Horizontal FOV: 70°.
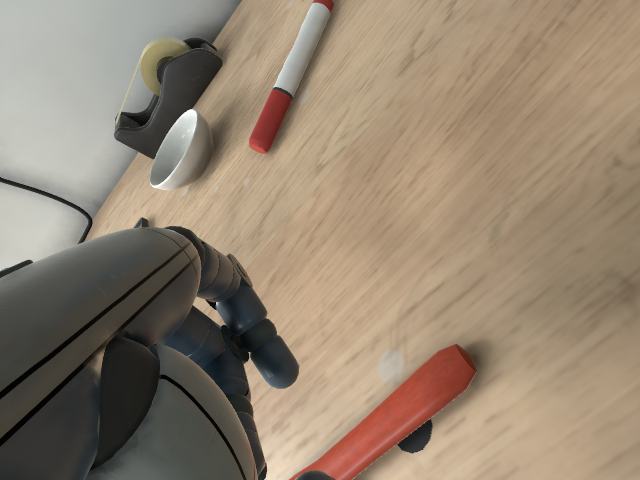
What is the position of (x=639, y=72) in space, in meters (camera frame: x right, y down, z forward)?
(0.116, -0.061, 0.168)

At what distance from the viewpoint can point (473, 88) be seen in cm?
22.5

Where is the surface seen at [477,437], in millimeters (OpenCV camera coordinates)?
(54, 68, 158)

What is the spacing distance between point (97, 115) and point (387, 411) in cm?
59.0

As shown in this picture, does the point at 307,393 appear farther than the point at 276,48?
No

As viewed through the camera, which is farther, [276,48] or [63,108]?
[63,108]

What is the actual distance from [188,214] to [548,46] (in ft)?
1.058

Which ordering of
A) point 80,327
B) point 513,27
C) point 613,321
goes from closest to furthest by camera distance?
point 80,327 → point 613,321 → point 513,27

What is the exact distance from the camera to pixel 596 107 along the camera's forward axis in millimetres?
174

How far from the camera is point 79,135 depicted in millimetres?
623

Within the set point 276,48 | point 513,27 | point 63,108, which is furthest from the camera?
point 63,108

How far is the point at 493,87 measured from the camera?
0.709 feet

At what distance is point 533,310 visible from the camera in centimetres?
16.1

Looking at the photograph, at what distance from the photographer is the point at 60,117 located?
1.975 feet

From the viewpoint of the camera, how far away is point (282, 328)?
0.260m

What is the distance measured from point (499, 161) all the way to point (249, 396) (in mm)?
139

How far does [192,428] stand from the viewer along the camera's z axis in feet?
0.255

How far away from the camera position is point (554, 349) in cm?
15.1

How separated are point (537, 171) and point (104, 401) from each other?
0.171 meters

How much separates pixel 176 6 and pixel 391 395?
21.97 inches

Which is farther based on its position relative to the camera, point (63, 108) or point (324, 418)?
point (63, 108)

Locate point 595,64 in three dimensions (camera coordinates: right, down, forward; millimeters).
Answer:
(109, -69, 182)
